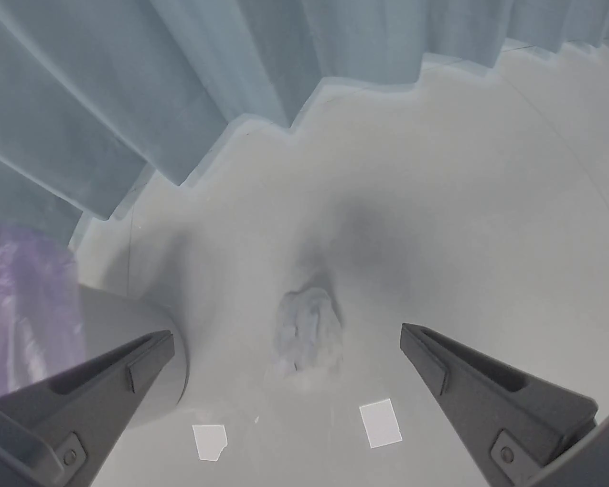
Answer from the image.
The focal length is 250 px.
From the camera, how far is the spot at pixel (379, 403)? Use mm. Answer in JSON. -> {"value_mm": 245}
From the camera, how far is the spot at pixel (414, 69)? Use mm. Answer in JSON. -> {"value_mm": 298}
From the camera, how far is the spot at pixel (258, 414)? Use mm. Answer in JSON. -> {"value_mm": 274}
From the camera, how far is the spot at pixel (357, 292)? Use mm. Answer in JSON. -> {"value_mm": 292}
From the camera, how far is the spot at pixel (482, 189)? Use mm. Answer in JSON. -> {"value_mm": 276}
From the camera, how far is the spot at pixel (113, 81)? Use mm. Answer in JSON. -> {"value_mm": 212}
